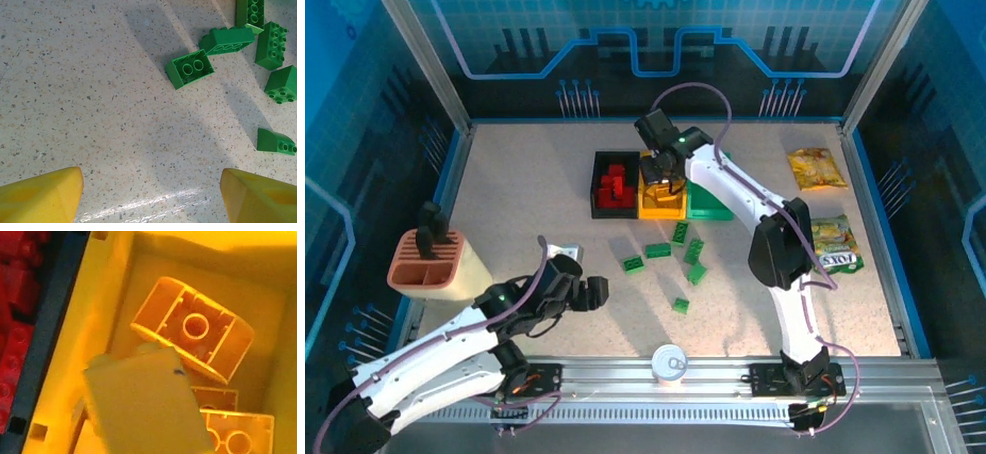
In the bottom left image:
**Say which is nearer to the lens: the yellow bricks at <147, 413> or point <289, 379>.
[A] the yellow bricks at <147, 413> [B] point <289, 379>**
A

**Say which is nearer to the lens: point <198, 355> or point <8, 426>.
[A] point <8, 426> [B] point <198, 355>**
A

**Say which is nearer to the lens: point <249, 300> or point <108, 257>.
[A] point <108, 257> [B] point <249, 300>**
A

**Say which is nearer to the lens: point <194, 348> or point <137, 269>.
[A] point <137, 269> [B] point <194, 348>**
B

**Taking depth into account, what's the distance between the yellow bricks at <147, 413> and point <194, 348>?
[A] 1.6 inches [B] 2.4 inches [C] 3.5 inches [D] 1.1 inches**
C

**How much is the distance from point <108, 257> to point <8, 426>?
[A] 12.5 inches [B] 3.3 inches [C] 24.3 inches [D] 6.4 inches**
B

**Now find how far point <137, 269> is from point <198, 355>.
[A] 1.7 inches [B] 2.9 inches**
B

